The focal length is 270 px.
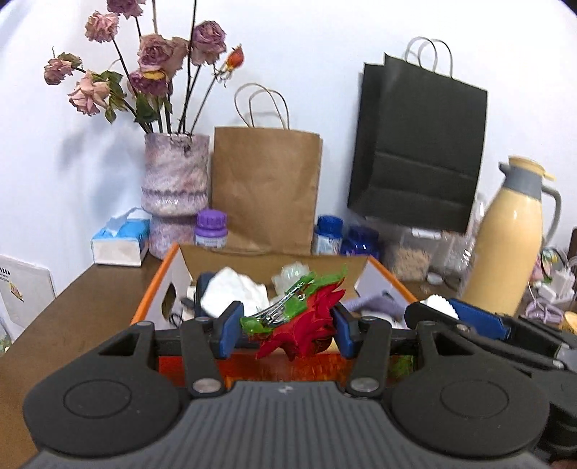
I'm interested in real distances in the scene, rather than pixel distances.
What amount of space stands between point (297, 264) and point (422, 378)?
35.3cm

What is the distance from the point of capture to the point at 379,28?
0.44m

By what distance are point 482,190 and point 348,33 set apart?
53.0 cm

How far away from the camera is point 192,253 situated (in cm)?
40.4

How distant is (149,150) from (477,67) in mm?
805

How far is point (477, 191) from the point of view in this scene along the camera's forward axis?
0.59 meters

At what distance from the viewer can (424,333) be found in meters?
0.09

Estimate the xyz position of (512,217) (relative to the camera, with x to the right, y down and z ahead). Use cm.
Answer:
(38.0, -3.9, 33.3)

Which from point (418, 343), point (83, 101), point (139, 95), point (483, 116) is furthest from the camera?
point (483, 116)

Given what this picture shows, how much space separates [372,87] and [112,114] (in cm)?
47.4

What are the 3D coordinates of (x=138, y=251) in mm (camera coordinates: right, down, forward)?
(-269, 20, 435)

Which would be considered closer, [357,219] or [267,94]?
[267,94]

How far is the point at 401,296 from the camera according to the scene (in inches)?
13.72

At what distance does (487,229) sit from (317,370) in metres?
0.38

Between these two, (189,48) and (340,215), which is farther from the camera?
(340,215)

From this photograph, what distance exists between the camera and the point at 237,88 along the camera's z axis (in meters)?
0.48

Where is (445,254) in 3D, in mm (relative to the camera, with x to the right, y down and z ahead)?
(430, 37, 644)

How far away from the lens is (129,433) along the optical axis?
1.44 inches

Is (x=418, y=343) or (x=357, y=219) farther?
(x=357, y=219)

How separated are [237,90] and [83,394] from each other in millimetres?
564

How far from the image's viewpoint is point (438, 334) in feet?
0.27

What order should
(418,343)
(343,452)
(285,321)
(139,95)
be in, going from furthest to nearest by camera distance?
(139,95) > (285,321) > (418,343) > (343,452)

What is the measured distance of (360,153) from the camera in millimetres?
502
